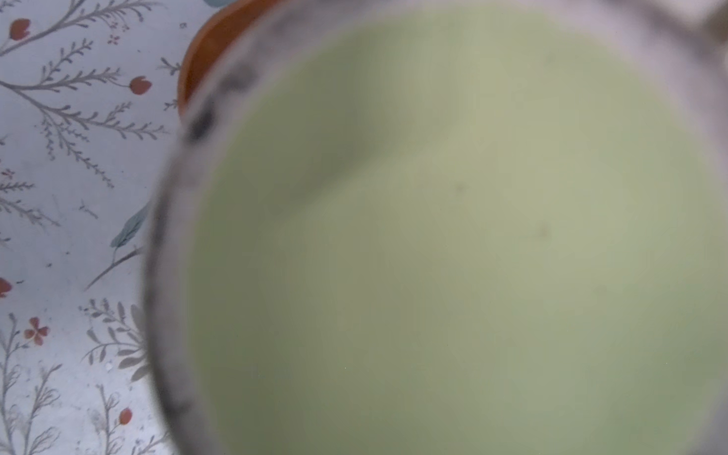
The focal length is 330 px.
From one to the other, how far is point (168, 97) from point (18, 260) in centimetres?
10.1

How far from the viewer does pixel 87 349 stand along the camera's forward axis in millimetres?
153

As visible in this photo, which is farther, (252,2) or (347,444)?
(252,2)

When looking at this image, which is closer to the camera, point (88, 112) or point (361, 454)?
point (361, 454)

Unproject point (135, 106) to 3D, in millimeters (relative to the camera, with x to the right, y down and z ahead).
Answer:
(-101, -49, 153)

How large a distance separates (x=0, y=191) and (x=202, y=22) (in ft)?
0.392

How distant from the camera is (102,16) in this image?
0.155 m

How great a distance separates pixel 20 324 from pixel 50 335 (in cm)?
1.6

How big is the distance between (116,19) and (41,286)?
11.8 centimetres

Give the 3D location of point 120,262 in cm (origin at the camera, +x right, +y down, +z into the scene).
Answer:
(-11.0, 1.5, 15.2)

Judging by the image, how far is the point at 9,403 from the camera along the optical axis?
15.7 centimetres

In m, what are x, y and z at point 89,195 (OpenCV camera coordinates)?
(-0.124, -0.013, 0.154)

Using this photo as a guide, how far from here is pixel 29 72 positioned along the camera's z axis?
0.158 metres

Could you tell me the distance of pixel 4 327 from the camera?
15.7 centimetres

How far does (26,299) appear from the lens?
0.156m

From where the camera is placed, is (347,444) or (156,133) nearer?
(347,444)

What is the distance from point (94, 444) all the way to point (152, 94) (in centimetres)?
15.3

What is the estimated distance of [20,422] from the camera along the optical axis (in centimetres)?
15.6

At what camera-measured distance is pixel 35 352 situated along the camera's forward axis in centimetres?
15.6

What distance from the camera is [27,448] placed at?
15.5 centimetres

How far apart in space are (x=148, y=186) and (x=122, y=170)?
0.049 ft
